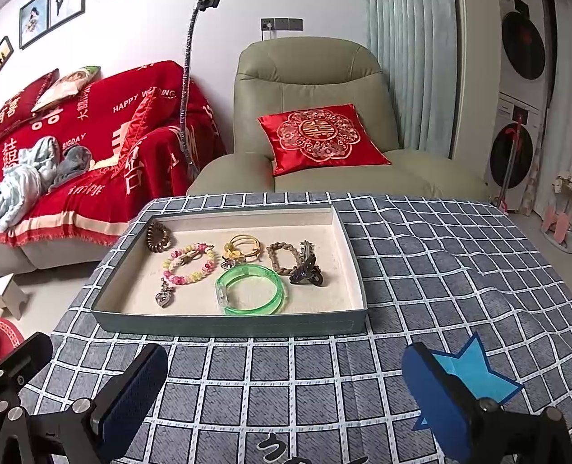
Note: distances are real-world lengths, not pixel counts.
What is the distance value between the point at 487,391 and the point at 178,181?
3.132 ft

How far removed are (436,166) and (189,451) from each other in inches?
40.48

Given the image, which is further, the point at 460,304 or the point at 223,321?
the point at 460,304

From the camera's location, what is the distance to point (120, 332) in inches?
9.97

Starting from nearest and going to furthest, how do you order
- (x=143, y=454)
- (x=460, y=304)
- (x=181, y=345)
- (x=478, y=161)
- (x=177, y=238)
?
(x=143, y=454)
(x=181, y=345)
(x=460, y=304)
(x=177, y=238)
(x=478, y=161)

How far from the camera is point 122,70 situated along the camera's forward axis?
135.8 centimetres

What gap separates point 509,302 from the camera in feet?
0.867

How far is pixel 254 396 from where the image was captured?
19.9 cm

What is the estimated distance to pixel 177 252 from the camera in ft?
1.144

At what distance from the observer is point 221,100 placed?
1559 mm

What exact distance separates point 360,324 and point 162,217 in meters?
0.337

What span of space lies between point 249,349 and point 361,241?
0.224 metres

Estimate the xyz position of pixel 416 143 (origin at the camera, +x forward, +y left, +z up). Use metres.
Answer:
(1.205, -0.631, 0.449)

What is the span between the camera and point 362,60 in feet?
3.834

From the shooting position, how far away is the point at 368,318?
26.7 cm

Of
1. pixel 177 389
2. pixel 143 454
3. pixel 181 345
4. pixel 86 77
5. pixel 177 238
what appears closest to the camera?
pixel 143 454

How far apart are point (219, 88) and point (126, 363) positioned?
1.674 meters

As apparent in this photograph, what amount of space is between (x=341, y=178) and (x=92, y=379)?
0.785m

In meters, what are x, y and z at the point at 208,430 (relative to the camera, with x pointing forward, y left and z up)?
(0.171, 0.062, -0.154)

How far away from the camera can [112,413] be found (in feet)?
0.184

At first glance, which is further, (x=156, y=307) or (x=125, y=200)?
(x=125, y=200)

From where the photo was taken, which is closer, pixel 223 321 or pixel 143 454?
pixel 143 454

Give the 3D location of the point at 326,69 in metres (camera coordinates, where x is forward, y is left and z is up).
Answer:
(1.155, -0.190, 0.786)
